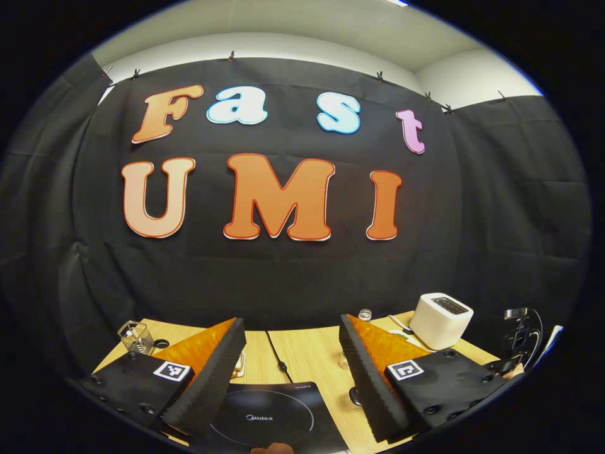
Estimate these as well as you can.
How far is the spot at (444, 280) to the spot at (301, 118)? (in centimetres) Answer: 117.7 centimetres.
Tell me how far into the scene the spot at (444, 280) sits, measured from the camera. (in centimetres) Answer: 91.2 centimetres.
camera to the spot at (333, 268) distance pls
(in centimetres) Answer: 71.5 centimetres.
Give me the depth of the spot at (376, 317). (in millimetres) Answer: 803 millimetres.
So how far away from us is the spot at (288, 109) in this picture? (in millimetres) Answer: 646 millimetres.
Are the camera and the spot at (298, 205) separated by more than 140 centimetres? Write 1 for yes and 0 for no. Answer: 0
